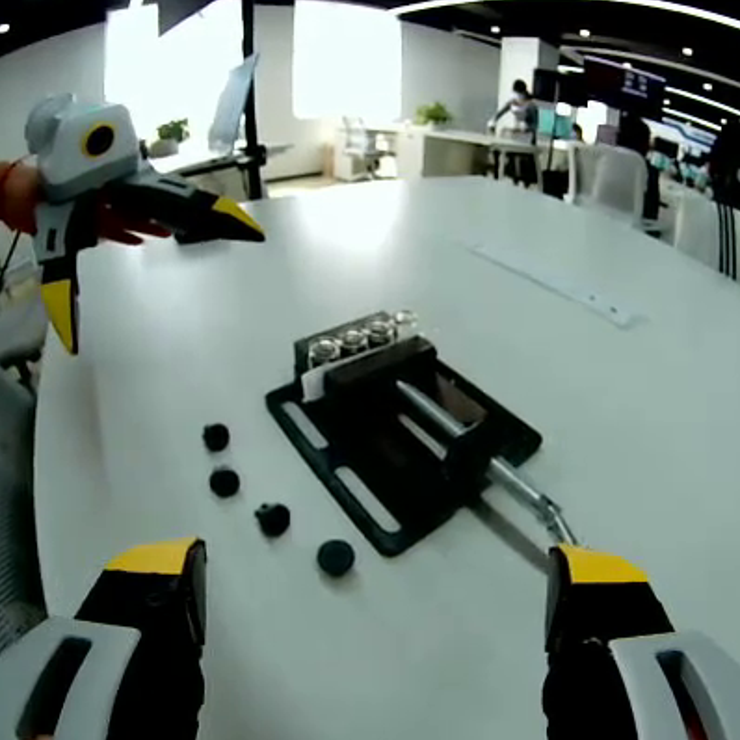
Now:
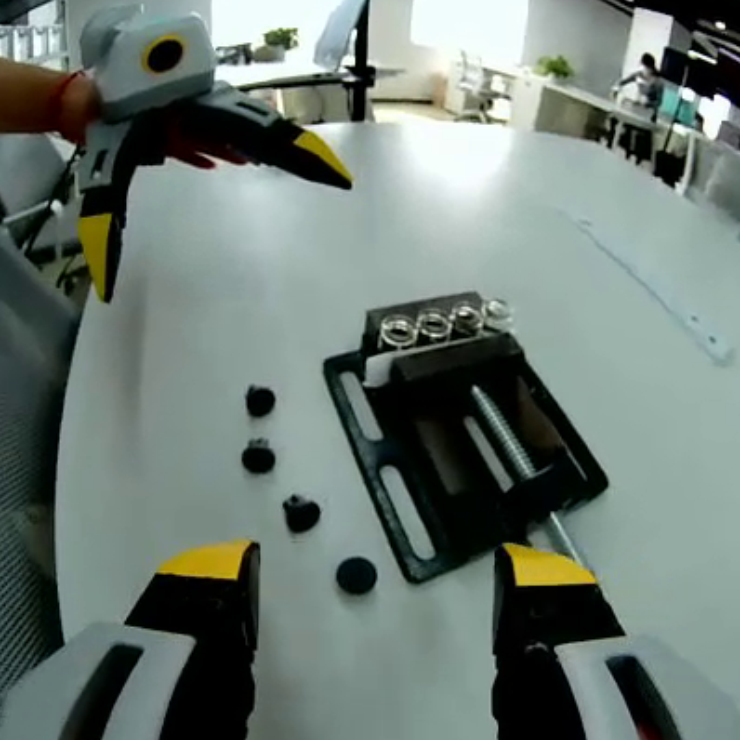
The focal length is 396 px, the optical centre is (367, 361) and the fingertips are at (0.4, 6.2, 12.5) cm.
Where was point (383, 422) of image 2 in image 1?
[326, 432]
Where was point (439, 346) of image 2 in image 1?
[361, 356]
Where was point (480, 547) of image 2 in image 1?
[445, 515]
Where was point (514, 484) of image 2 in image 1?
[448, 449]
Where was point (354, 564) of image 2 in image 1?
[331, 547]
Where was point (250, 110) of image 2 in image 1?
[171, 185]
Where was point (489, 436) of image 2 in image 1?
[421, 421]
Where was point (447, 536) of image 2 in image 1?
[407, 511]
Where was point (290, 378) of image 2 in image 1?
[238, 413]
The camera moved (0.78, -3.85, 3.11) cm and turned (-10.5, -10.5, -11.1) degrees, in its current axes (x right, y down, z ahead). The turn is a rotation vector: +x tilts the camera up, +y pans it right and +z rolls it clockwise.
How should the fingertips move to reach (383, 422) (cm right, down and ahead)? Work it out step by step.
Same point in image 1: (326, 432)
Lens distortion: small
Corrected for the turn = (326, 432) rotated by (10.5, 10.5, 11.1) degrees = (393, 357)
Parallax in y = 357 − 422 = -65 px
Pixels from centre = 357 − 361 = -4 px
Depth = (focal length × move down − pixels from centre × move ahead) / parallax = (396 × (-3.85) − (-4) × 3.11) / (-65) = (-1524.6 − (-12.44)) / (-65) = -1512.16 / (-65) = 23.3 cm
Right of the camera = (x − centre x) × depth / focal length = (383 − 367) × 23.3 / 396 = 0.9 cm
Down from the camera = (y − centre y) × depth / focal length = (422 − 361) × 23.3 / 396 = 3.6 cm
Offset = (right, down, depth) − fingertips = (0.9, 3.6, 23.3) − (0.4, 6.2, 12.5) = (0.5, -2.6, 10.8) cm
Between the fingers? no
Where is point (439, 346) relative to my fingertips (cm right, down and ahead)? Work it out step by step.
Same point in image 1: (361, 356)
Lens distortion: small
Corrected for the turn = (361, 356) rotated by (10.5, 10.5, 11.1) degrees = (443, 288)
Parallax in y = 288 − 346 = -58 px
Pixels from centre = 288 − 361 = -73 px
Depth = (focal length × move down − pixels from centre × move ahead) / parallax = (396 × (-3.85) − (-73) × 3.11) / (-58) = (-1524.6 − (-227.03)) / (-58) = -1297.57 / (-58) = 22.4 cm
Right of the camera = (x − centre x) × depth / focal length = (439 − 367) × 22.4 / 396 = 4.1 cm
Down from the camera = (y − centre y) × depth / focal length = (346 − 361) × 22.4 / 396 = -0.8 cm
Offset = (right, down, depth) − fingertips = (4.1, -0.8, 22.4) − (0.4, 6.2, 12.5) = (3.7, -7.0, 9.9) cm
Between the fingers? no
